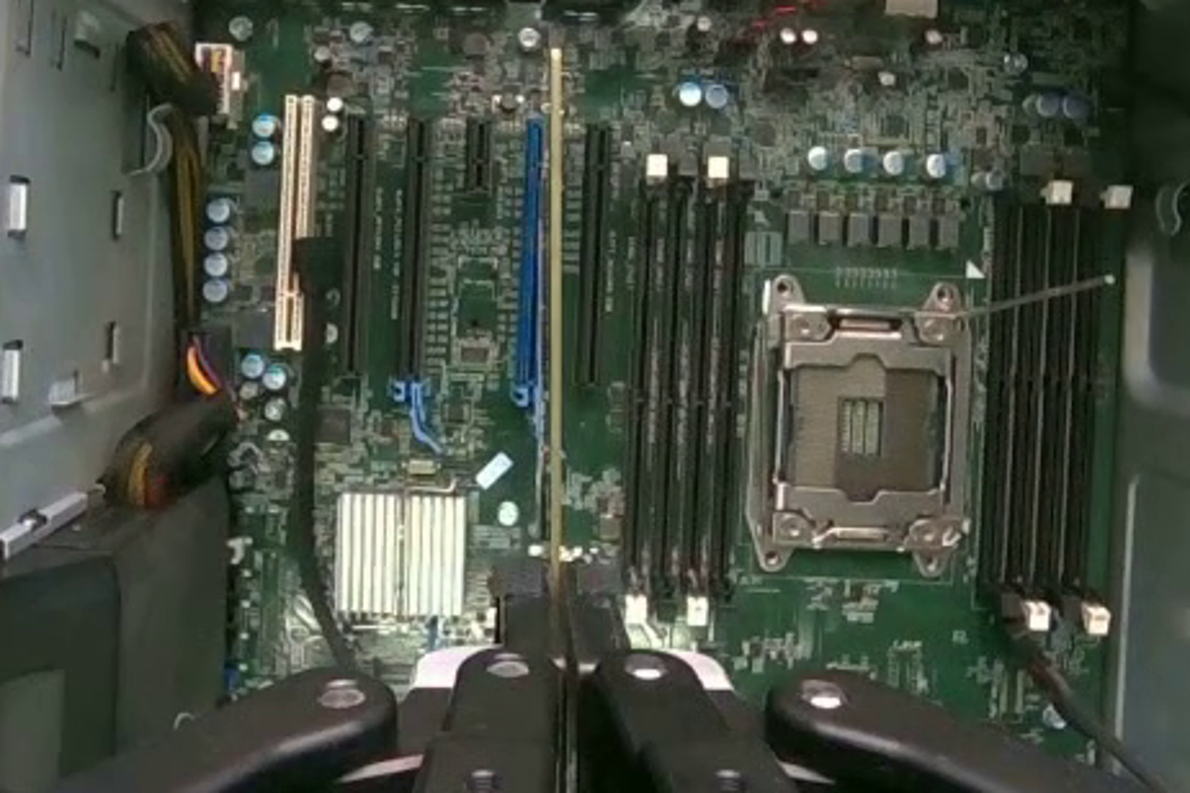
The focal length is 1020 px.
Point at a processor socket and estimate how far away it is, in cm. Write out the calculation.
Pixel: (859, 423)
Edges: (856, 549), (864, 308)
Span in the image = sqrt((864 - 856)^2 + (549 - 308)^2) = 241 px
Actual span ≈ 8.3 cm
Depth = focal length * actual span / span in the image = 1020 * 8.3 / 241 = 35.1 cm
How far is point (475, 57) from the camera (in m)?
0.354
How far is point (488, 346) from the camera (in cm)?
35.4
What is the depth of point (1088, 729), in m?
0.310
